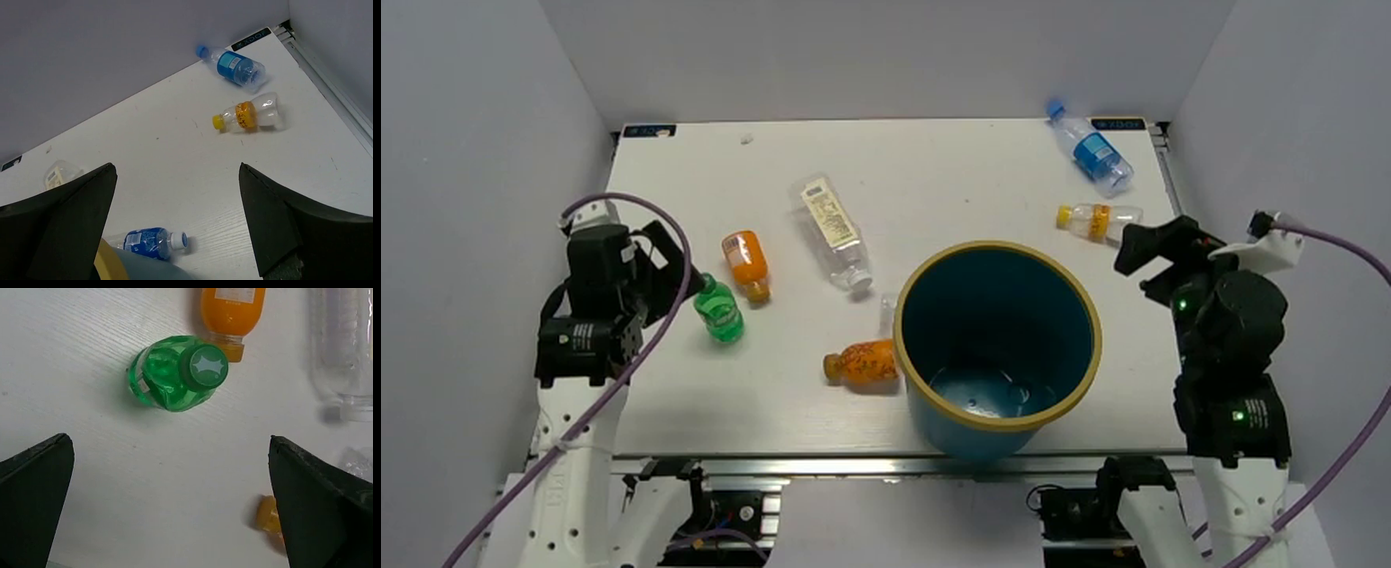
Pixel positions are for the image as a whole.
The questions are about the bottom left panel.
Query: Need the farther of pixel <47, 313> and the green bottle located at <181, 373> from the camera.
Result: It would be pixel <47, 313>.
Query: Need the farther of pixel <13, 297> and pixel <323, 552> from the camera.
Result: It would be pixel <13, 297>.
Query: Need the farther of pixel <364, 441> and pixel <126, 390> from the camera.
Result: It would be pixel <364, 441>.
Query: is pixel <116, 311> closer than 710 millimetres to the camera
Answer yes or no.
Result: Yes
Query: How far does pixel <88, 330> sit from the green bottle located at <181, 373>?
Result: The distance is about 163 millimetres.
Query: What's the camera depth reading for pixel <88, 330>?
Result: 346 millimetres.
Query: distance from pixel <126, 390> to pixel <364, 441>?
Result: roughly 317 millimetres
